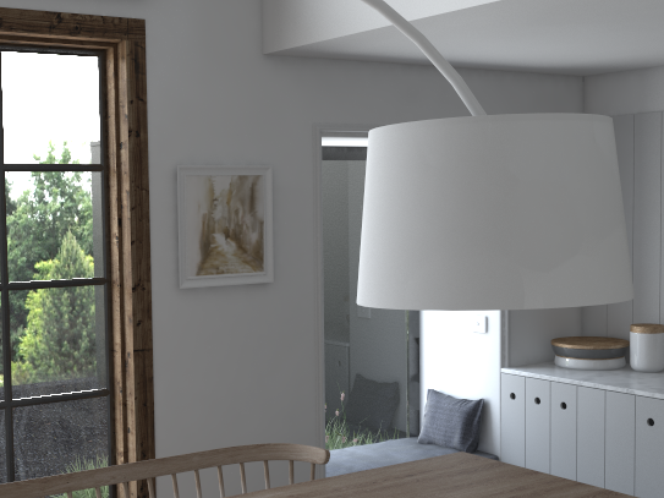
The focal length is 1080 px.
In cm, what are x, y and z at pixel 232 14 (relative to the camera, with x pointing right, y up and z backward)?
(-39, 92, -425)

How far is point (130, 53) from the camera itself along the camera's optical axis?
399cm

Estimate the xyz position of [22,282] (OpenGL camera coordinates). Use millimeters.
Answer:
(-1138, -121, -3906)

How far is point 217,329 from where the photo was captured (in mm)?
4249

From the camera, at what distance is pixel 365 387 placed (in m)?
5.47

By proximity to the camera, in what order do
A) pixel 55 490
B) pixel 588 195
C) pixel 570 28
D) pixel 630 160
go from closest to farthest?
pixel 588 195 → pixel 55 490 → pixel 570 28 → pixel 630 160

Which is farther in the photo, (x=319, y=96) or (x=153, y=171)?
(x=319, y=96)

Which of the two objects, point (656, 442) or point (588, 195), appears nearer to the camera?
point (588, 195)

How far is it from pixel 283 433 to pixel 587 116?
300cm

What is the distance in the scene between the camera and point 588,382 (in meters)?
4.79

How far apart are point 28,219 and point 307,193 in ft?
3.84

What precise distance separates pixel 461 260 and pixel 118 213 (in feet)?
8.64

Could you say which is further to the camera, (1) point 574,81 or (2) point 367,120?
(1) point 574,81

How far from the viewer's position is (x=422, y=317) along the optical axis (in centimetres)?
565

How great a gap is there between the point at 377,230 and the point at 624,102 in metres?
3.86

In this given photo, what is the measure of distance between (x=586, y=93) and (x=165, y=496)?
290 centimetres

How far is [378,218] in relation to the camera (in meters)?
1.73

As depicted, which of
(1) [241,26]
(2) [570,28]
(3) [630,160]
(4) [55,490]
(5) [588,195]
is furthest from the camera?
(3) [630,160]

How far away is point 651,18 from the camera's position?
374 centimetres

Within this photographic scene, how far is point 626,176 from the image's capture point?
5.29 meters

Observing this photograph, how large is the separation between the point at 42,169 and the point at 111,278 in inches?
19.5

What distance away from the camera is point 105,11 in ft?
12.9

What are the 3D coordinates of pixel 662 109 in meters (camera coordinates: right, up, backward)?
(1.52, 0.64, -5.13)
